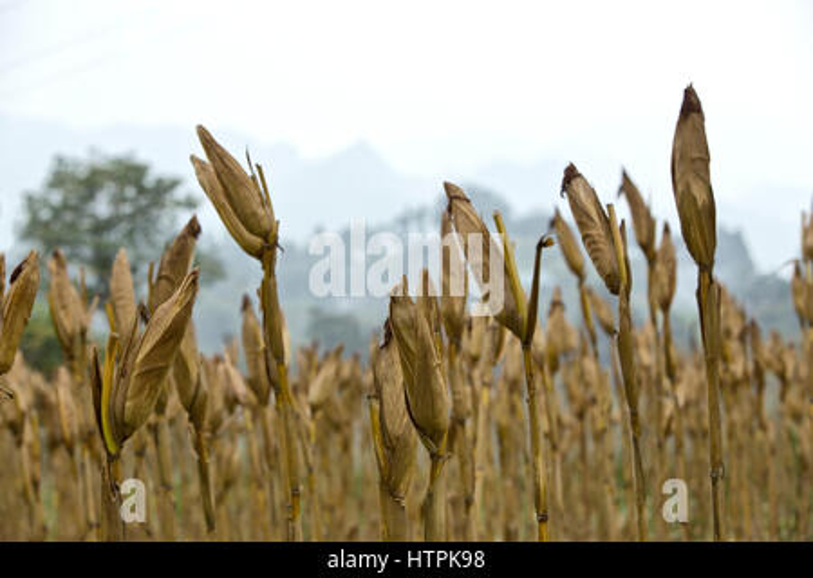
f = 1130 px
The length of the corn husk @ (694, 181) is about 0.8 ft.
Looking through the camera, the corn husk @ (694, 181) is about 5.0 ft away.
